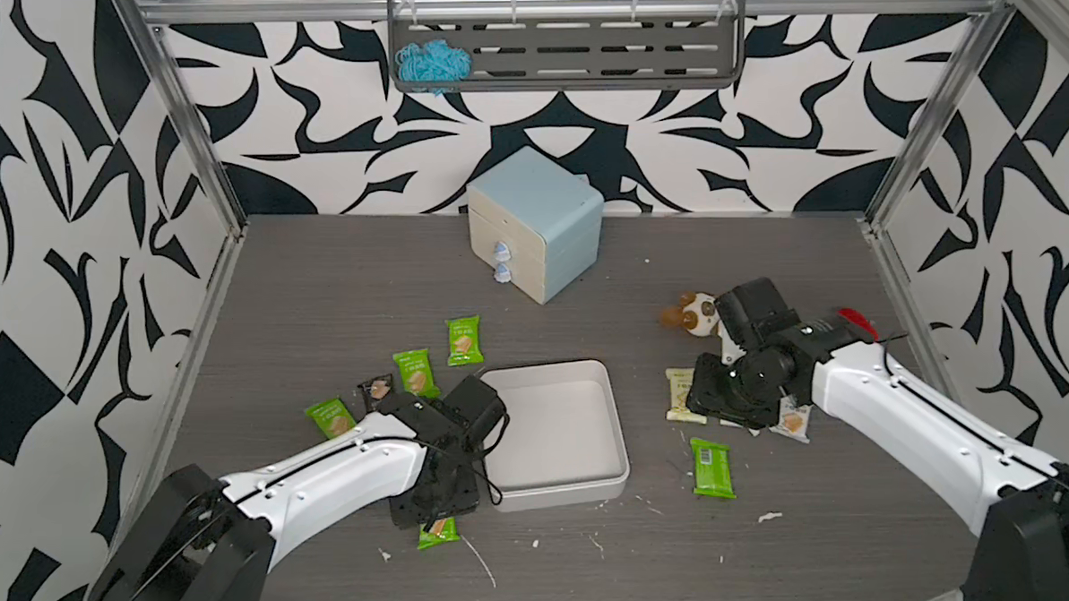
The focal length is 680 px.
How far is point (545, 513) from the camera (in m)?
0.89
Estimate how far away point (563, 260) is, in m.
1.02
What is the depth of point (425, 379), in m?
1.00
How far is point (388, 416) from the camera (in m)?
0.61
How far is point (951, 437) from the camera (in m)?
0.50
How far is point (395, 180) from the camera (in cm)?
120.2
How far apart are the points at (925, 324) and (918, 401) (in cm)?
70.7
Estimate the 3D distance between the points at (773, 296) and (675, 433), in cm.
33.5
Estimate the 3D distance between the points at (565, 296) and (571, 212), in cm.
15.5
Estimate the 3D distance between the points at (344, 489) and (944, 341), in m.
1.01
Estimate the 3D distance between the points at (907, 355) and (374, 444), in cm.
86.3
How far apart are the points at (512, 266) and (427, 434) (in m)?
0.52
